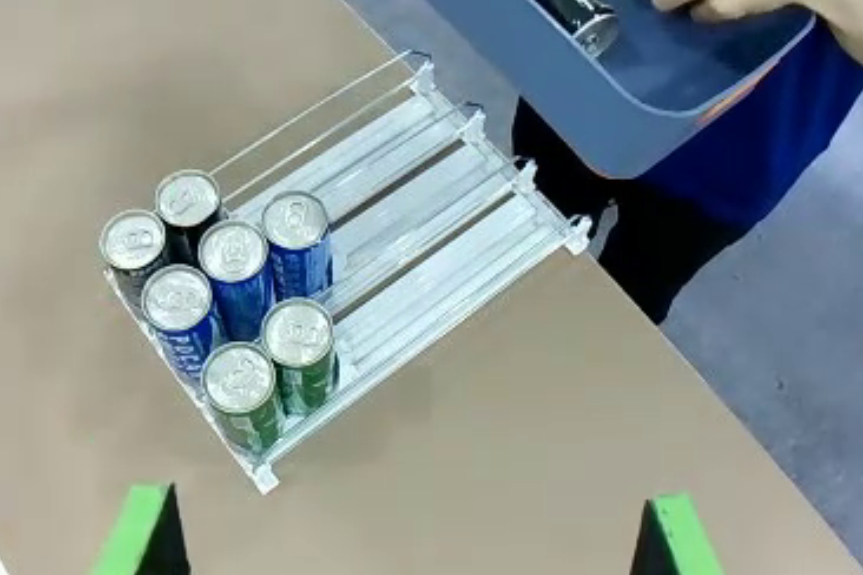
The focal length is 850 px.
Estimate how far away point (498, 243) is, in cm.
78.7
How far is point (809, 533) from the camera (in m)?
0.69
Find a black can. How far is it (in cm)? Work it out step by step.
Location: (189, 206)
Edge pixels: (161, 216), (220, 216)
Apparent span = 220 - 161 = 59 px
Real span ≈ 4.6 cm
Depth = focal length * real span / apparent span = 850 * 4.6 / 59 = 66.3 cm
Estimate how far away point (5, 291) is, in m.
0.74
